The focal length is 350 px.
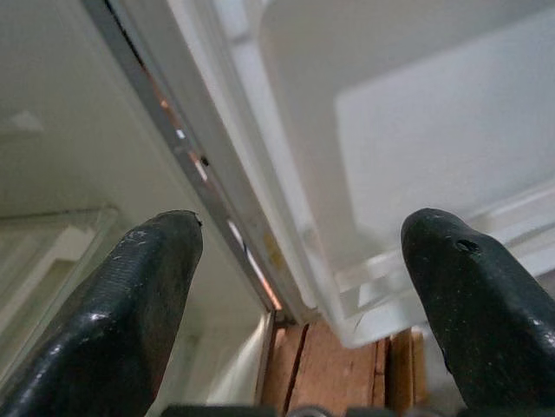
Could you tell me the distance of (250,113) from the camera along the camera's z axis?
184mm

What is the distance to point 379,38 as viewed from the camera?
249mm

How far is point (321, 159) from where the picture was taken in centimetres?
30.9

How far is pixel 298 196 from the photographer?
0.721ft

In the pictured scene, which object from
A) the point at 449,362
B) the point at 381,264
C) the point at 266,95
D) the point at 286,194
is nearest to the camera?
the point at 449,362

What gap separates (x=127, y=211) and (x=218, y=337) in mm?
215

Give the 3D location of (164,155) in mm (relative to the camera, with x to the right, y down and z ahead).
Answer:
(-96, -43, 294)

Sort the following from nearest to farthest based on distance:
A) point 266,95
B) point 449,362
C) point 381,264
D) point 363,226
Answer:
point 449,362, point 266,95, point 381,264, point 363,226

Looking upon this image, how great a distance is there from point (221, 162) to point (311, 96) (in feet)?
0.286

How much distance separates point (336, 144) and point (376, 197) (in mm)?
83

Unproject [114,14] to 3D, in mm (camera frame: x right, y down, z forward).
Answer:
(-102, -119, 216)

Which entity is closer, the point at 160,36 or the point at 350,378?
the point at 160,36

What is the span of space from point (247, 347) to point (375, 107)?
12.85 inches

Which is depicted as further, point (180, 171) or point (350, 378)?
point (350, 378)

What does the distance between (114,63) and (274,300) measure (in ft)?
1.036

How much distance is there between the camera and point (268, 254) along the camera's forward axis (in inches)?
14.31

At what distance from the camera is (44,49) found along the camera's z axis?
0.235 metres

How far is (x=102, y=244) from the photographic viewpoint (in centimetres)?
32.5

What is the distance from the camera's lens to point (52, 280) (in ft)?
0.915

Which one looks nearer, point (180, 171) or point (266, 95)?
point (266, 95)

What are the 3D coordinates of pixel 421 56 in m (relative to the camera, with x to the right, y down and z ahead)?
(0.107, -0.114, 0.265)

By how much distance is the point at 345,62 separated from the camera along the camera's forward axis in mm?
255

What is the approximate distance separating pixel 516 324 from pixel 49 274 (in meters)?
0.315
